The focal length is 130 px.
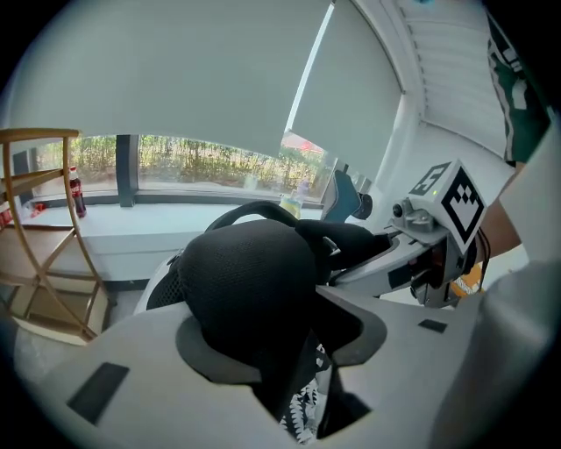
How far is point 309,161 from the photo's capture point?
1.277 meters

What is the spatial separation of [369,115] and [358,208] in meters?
1.092

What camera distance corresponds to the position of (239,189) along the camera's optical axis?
1.022m

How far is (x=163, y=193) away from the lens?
2.087 feet

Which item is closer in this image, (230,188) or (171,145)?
(171,145)

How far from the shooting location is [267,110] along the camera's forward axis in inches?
24.42

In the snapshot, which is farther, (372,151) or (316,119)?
(372,151)

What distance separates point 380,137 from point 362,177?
0.777 metres

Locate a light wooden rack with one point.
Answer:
(45, 246)

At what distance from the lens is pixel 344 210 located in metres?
0.992

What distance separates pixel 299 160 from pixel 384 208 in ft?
6.997

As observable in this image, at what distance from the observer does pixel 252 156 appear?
37.22 inches

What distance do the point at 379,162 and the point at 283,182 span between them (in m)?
1.695

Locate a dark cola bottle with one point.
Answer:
[76,192]

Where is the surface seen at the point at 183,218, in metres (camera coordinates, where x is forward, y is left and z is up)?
(0.593, 0.517, 0.008)

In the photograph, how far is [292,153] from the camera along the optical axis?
1.120 meters

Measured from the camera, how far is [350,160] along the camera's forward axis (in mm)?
1262

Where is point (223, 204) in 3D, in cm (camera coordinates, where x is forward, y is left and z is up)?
(88.2, 41.7, 11.0)

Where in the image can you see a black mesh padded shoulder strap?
[250, 290]

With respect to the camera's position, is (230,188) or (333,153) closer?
(230,188)
